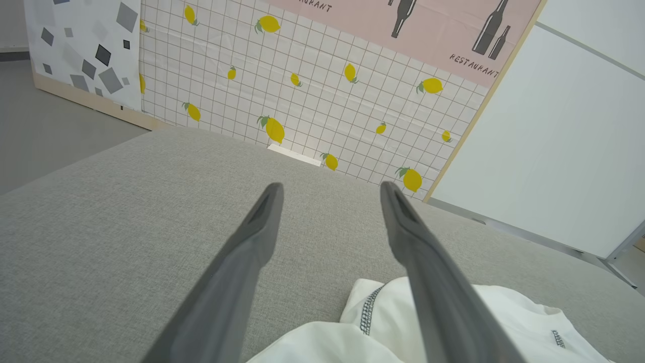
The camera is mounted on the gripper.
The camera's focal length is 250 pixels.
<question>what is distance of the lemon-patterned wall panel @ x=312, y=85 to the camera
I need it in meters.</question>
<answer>Approx. 0.883 meters.</answer>
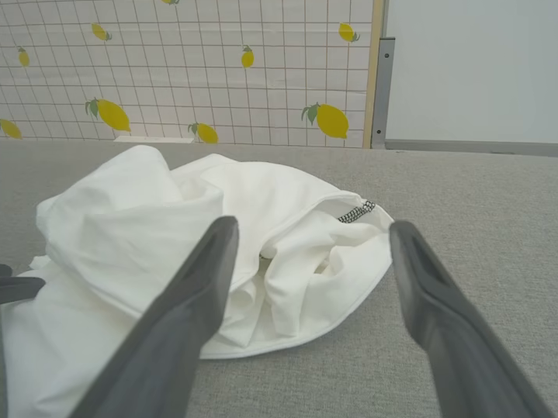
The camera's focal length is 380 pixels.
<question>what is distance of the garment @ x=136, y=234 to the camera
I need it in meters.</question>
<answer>Approx. 0.194 meters.</answer>
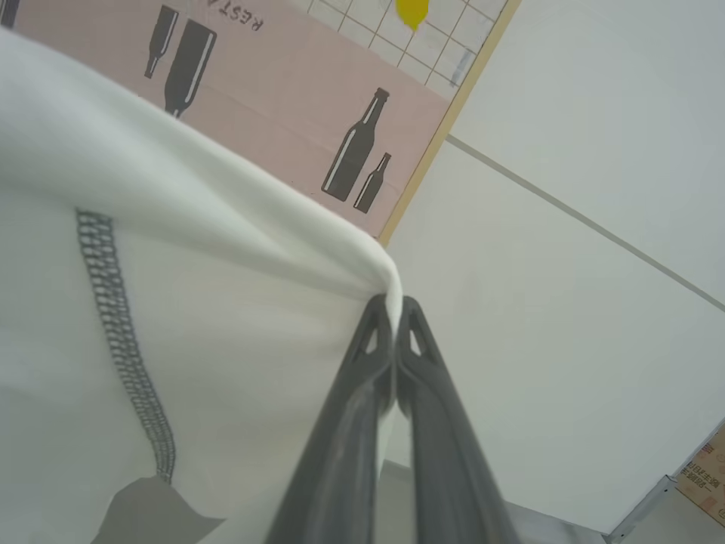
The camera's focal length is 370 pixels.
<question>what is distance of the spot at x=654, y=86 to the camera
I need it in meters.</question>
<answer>Approx. 0.625 meters.</answer>
